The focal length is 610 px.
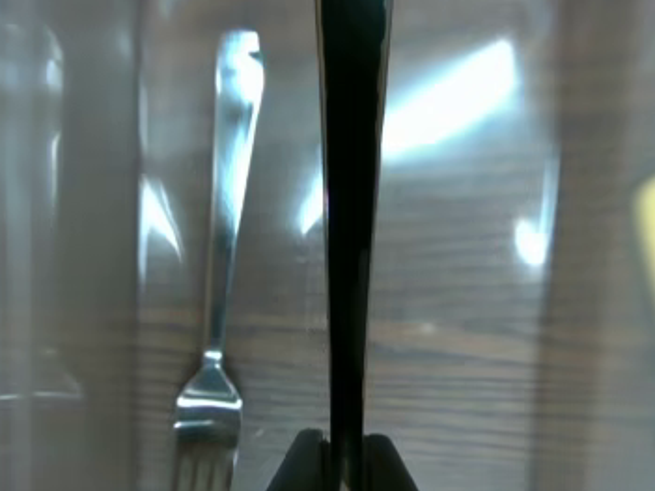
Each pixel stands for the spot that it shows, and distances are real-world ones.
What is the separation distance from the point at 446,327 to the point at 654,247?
0.294ft

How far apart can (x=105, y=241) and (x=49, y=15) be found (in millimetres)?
85

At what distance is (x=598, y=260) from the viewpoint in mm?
242

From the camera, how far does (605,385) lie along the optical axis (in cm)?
24.8

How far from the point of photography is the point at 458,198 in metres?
0.24

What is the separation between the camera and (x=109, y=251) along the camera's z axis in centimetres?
23.3

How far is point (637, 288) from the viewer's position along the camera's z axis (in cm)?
24.3

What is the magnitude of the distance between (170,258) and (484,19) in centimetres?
15.1

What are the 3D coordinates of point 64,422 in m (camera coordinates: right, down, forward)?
(-0.102, 0.069, 0.239)

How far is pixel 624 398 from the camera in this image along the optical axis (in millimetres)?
249

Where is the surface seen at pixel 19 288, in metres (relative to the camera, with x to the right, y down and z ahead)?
(-0.117, 0.016, 0.233)

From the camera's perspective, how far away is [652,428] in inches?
9.86

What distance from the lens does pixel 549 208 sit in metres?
0.24

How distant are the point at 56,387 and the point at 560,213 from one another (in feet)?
0.69

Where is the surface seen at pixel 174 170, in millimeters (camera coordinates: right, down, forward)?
(-57, -28, 231)

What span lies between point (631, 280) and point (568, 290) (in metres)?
0.03

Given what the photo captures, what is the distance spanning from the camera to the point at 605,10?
231mm

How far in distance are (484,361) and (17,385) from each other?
183 mm
